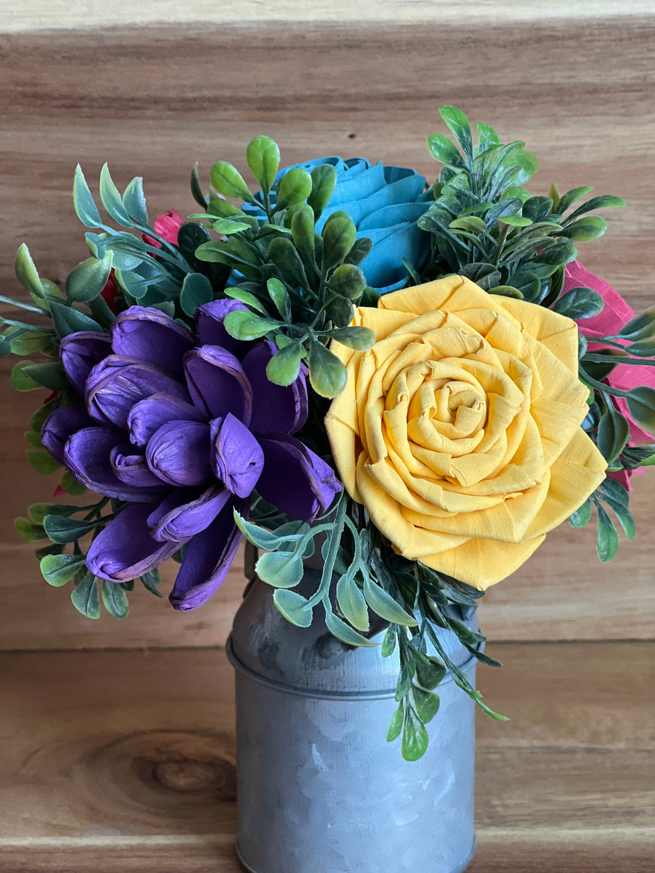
the yellow sola wood rose at (x=464, y=428) observed depth: 0.316 m
viewer distance to the green foliage at (x=289, y=267): 0.323 m
viewer distance to the leafy sprig at (x=374, y=605): 0.321 m
the green leaf at (x=263, y=534) observed depth: 0.312 m
distance from camera to the purple flower petal at (x=207, y=560): 0.325 m
